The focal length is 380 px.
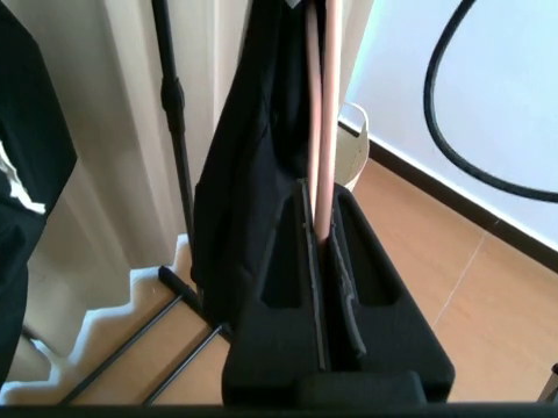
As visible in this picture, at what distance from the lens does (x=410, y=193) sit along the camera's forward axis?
1.652 metres

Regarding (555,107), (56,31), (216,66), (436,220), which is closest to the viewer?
(56,31)

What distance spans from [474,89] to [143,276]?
1285 millimetres

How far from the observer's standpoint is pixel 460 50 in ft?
3.987

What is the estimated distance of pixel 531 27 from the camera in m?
1.041

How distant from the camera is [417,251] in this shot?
1.454 metres

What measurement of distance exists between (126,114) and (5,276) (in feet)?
1.516

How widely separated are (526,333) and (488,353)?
6.89 inches

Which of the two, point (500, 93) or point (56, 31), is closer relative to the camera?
point (56, 31)

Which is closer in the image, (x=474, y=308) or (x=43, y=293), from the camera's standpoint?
(x=43, y=293)

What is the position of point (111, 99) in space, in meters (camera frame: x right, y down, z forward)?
(-0.322, -0.211, 0.725)

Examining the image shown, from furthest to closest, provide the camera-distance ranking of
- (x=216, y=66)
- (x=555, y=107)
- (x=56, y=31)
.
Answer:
(x=555, y=107) > (x=216, y=66) > (x=56, y=31)

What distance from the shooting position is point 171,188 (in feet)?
3.484

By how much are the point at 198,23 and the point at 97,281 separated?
2.444 feet

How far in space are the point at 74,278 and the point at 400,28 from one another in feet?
4.306

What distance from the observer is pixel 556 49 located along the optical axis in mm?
1028

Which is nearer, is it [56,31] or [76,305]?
[56,31]

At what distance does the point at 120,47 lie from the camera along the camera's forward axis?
66.3 centimetres

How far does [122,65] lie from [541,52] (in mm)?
1115

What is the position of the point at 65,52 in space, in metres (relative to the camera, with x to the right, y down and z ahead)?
(-0.347, -0.254, 0.614)

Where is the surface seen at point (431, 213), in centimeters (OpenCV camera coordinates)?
(64.6, 1.7, 158.4)

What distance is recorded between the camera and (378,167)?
5.733ft

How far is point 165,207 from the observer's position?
3.507 ft
